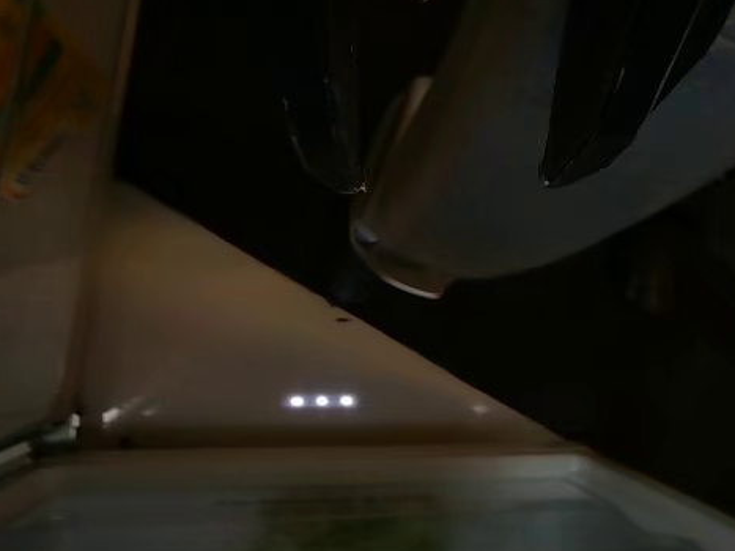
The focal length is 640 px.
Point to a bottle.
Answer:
(523, 134)

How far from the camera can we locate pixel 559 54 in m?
0.095

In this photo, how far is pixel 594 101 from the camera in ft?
0.278

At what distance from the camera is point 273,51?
0.076m

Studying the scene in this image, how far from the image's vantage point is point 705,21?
69 millimetres

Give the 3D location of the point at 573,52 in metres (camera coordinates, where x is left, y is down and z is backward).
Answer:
(-0.029, -0.031, -0.086)

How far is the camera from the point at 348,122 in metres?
0.095

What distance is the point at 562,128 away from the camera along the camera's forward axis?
9.7 cm

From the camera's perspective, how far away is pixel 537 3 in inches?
3.83

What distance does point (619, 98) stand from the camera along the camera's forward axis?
3.16 inches
